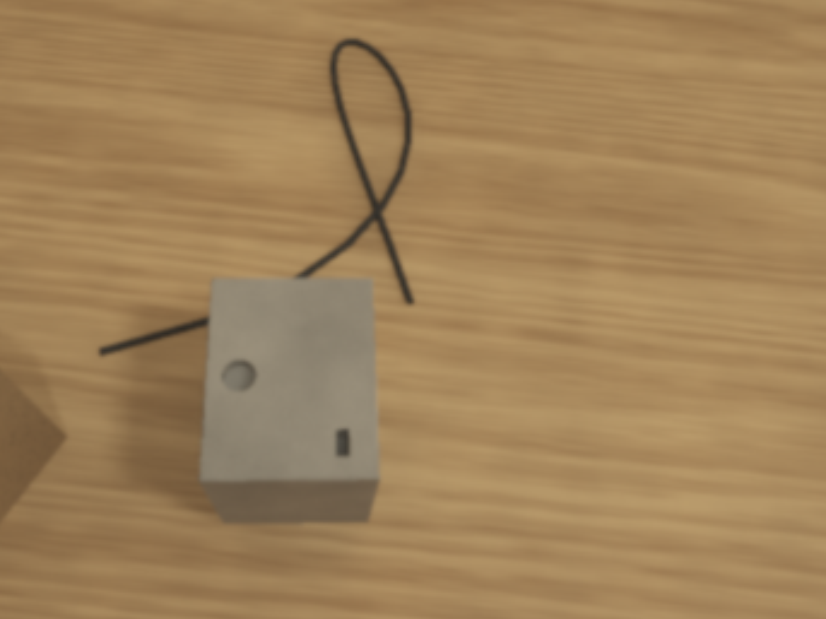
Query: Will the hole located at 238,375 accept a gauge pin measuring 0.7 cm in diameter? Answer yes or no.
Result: Yes
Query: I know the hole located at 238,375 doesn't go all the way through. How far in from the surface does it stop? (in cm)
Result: 0.6 cm
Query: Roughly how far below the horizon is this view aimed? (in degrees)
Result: 64 degrees
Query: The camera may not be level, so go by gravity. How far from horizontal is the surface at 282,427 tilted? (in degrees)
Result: 0 degrees
